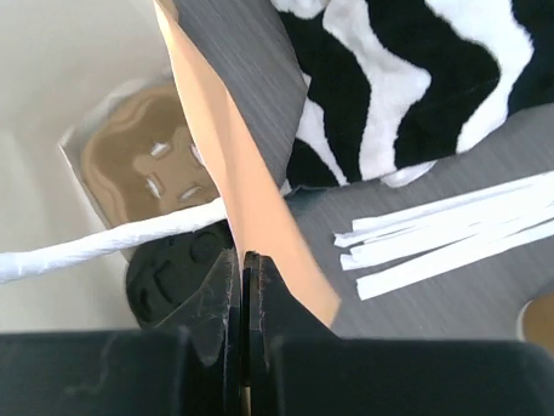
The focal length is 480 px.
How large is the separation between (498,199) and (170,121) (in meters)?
0.320

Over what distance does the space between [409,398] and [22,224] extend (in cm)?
38.7

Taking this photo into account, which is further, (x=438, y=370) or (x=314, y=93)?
(x=314, y=93)

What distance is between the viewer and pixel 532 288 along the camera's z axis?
1.493 ft

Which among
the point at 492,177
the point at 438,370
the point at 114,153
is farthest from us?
the point at 492,177

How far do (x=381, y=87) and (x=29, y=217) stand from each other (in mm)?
301

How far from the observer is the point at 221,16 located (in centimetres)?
48.3

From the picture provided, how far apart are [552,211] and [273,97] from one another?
0.968 feet

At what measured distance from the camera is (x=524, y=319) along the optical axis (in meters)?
0.436

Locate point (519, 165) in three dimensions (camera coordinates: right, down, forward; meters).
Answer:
(0.244, -0.043, 0.486)

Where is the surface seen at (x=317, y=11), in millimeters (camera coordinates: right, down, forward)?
(34, -169, 410)

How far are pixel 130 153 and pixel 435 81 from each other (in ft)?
0.812

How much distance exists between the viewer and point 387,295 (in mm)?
434

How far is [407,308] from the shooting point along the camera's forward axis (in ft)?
1.423

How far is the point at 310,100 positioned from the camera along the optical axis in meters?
0.440

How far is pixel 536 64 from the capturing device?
0.368m

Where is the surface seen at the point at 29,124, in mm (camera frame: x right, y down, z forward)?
(-195, -66, 365)

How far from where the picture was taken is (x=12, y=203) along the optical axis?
36.0 centimetres

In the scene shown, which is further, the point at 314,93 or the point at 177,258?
the point at 314,93

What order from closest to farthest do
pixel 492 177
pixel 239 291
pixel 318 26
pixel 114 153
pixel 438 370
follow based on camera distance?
pixel 438 370 < pixel 239 291 < pixel 114 153 < pixel 318 26 < pixel 492 177

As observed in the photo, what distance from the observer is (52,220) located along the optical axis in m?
0.370

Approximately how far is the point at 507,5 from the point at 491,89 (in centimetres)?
6.0

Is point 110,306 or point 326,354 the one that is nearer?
point 326,354
